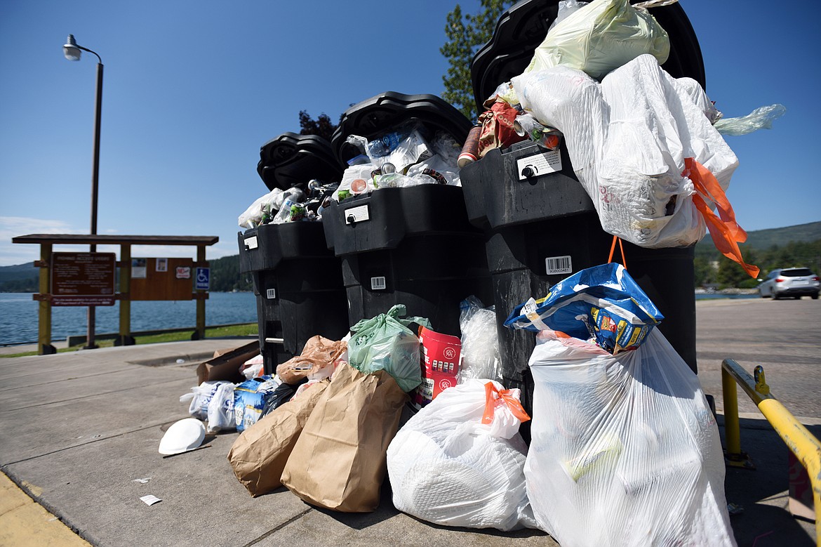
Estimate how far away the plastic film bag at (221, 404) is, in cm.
285.2
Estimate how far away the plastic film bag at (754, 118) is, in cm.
174.1
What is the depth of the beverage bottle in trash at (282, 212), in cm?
329.1
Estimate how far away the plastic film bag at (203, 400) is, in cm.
310.2
